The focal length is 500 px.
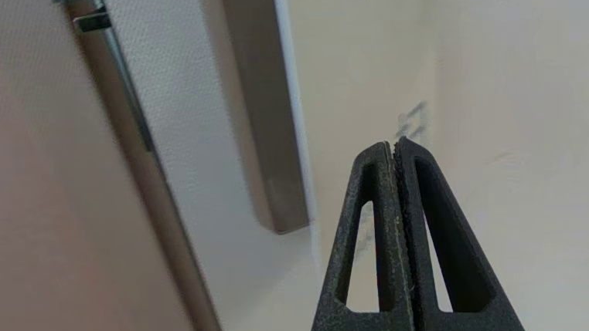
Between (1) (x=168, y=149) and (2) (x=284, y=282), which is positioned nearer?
(1) (x=168, y=149)

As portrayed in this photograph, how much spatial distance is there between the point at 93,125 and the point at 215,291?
12.2cm

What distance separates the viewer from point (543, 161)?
1.142 ft

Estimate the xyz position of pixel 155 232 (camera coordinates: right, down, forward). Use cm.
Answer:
(-8.6, 4.2, 32.4)

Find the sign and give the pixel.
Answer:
[354, 89]

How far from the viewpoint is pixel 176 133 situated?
260 mm

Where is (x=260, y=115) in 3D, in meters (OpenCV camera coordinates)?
(-0.015, -0.023, 0.237)

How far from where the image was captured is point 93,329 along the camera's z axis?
0.348 metres

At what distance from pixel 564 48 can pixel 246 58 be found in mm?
220

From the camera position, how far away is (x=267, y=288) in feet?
1.065

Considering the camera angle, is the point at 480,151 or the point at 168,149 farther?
the point at 480,151

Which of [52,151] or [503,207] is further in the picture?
[503,207]

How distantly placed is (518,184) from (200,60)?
238 millimetres

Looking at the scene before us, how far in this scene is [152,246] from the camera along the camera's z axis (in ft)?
1.074

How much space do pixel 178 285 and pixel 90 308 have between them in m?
0.059

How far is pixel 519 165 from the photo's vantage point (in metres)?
0.341

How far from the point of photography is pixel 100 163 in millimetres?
298

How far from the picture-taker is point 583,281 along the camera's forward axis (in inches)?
16.60
